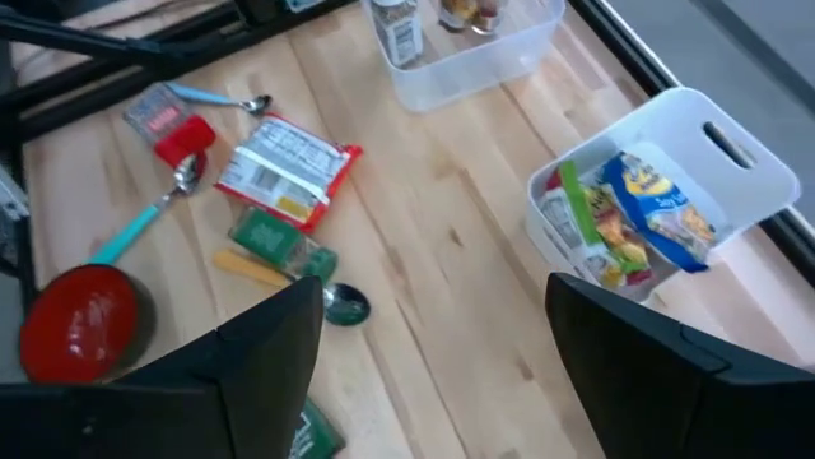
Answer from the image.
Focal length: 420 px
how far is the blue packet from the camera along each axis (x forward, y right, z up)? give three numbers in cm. (33.4, 21.2, 0.6)
